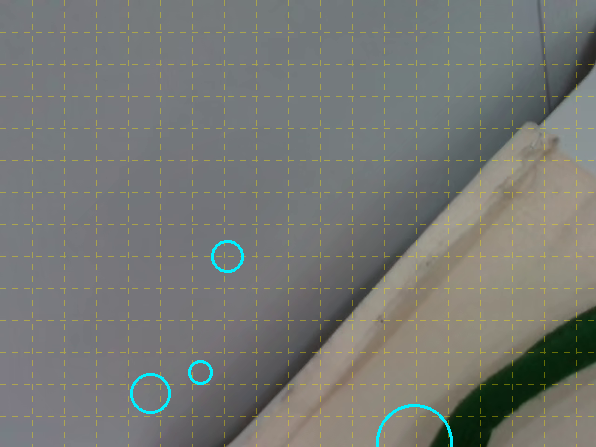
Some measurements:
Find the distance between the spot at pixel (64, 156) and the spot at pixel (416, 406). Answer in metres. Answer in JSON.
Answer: {"answer_m": 0.16}
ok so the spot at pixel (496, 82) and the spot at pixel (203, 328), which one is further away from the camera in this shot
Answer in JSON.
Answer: {"answer": "spot at pixel (496, 82)"}
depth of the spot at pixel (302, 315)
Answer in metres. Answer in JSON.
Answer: {"answer_m": 0.32}
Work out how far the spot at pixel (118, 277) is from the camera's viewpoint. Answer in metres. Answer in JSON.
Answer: {"answer_m": 0.24}
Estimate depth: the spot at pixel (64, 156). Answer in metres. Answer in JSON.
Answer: {"answer_m": 0.20}
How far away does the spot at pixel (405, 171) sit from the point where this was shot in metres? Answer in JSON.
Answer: {"answer_m": 0.32}
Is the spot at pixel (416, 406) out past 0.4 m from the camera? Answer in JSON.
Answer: {"answer": false}
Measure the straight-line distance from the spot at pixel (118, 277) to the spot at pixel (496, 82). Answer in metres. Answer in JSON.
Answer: {"answer_m": 0.24}
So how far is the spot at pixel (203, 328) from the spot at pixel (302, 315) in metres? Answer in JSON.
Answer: {"answer_m": 0.07}
